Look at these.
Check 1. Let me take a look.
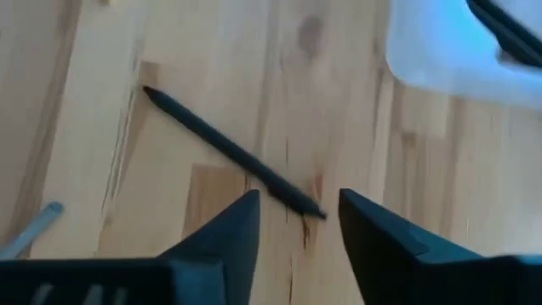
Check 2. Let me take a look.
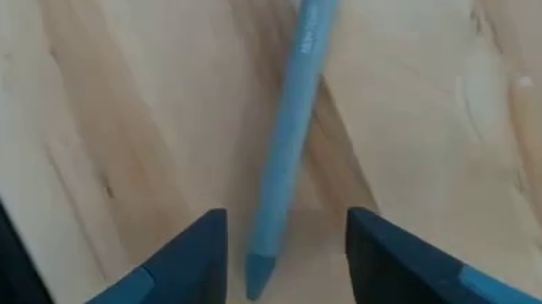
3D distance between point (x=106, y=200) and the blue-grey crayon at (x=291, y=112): 6 centimetres.
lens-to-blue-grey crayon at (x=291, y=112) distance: 11 centimetres.
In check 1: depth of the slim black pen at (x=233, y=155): 18 centimetres.
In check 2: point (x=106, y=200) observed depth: 12 centimetres.
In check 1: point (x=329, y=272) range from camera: 18 centimetres.
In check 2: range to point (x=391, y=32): 11 centimetres.
